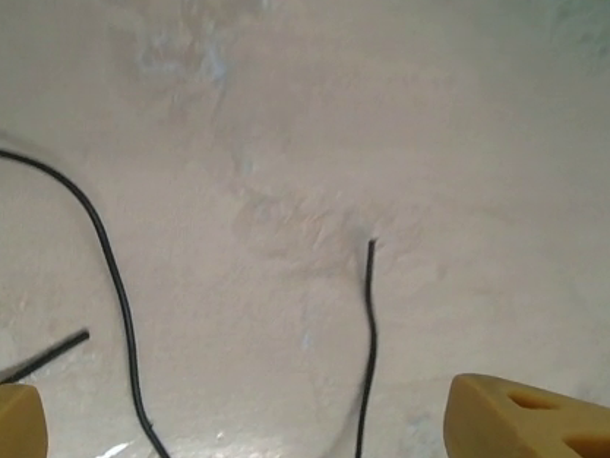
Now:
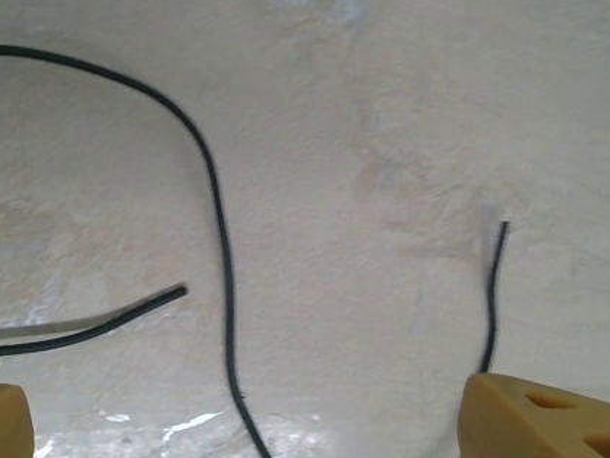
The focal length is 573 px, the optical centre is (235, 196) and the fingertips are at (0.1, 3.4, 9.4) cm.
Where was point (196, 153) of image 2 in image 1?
[84, 212]
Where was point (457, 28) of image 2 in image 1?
[313, 76]
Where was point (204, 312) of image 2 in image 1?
[107, 352]
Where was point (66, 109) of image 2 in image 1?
out of view
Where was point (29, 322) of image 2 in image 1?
out of view
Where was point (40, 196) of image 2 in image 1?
out of view
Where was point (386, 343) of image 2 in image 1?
[279, 359]
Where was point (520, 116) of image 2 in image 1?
[377, 145]
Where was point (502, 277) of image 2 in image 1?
[376, 288]
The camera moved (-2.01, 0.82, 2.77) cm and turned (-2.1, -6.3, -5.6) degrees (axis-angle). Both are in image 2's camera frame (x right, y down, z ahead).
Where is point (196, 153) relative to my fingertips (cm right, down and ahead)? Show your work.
Same point in image 1: (84, 212)
Lens distortion: small
Corrected for the turn = (84, 212) rotated by (2.1, 6.3, 5.6) degrees = (150, 179)
Parallax in x = 150 − 196 = -46 px
Pixels from centre = 150 − 235 = -85 px
Depth = (focal length × move right − pixels from centre × move ahead) ÷ parallax = (573 × (-2.01) − (-85) × 2.77) ÷ (-46) = (-1151.73 − (-235.45)) ÷ (-46) = -916.28 ÷ (-46) = 19.9 cm
Right of the camera = (x − centre x) × depth ÷ focal length = (196 − 235) × 19.9 ÷ 573 = -1.4 cm
Down from the camera = (y − centre y) × depth ÷ focal length = (153 − 196) × 19.9 ÷ 573 = -1.5 cm
Offset = (right, down, depth) − fingertips = (-1.4, -1.5, 19.9) − (0.1, 3.4, 9.4) = (-1.5, -4.9, 10.5) cm
Between the fingers? no
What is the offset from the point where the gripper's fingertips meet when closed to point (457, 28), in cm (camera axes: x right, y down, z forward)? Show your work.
Same point in image 1: (313, 76)
Lens distortion: small
Corrected for the turn = (313, 76) rotated by (2.1, 6.3, 5.6) degrees = (392, 63)
Parallax in x = 392 − 457 = -65 px
Pixels from centre = 392 − 235 = 157 px
Depth = (focal length × move right − pixels from centre × move ahead) ÷ parallax = (573 × (-2.01) − 157 × 2.77) ÷ (-65) = (-1151.73 − 434.89) ÷ (-65) = -1586.62 ÷ (-65) = 24.4 cm
Right of the camera = (x − centre x) × depth ÷ focal length = (457 − 235) × 24.4 ÷ 573 = 9.5 cm
Down from the camera = (y − centre y) × depth ÷ focal length = (28 − 196) × 24.4 ÷ 573 = -7.2 cm
Offset = (right, down, depth) − fingertips = (9.5, -7.2, 24.4) − (0.1, 3.4, 9.4) = (9.4, -10.6, 15.0) cm
Between the fingers? no
